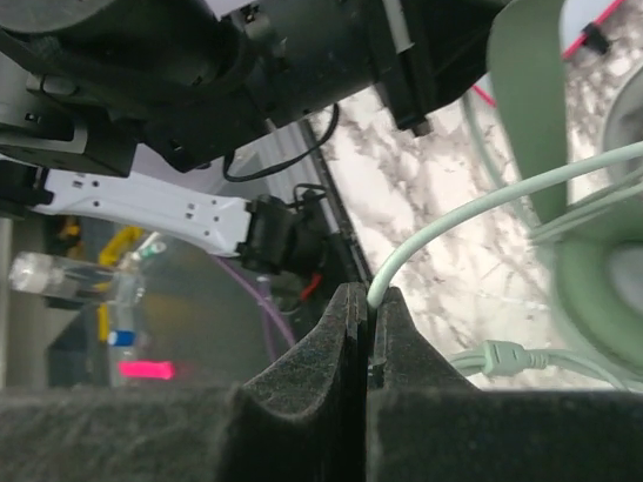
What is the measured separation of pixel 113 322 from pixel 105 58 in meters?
0.946

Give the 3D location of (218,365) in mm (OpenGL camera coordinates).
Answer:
(-154, -189, -810)

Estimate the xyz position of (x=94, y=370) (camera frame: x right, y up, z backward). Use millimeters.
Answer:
(-1084, -630, -2654)

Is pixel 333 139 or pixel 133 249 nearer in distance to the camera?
pixel 333 139

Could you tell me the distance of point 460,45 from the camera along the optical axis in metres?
0.245

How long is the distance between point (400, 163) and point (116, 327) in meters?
0.660

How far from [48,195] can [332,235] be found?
1.102 ft

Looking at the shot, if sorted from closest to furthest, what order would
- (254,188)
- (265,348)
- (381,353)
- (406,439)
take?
(406,439)
(381,353)
(265,348)
(254,188)

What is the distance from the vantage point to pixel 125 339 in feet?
3.057

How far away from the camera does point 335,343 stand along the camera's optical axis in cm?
9.8

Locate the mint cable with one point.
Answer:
[598,162]

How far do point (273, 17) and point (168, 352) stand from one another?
2.583 ft

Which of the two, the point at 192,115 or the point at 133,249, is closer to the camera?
the point at 192,115

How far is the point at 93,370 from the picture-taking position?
2663 millimetres

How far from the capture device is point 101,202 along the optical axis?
50.6 centimetres

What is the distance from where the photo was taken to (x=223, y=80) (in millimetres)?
209

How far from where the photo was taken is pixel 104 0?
0.156 meters

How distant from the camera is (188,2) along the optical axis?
181 millimetres
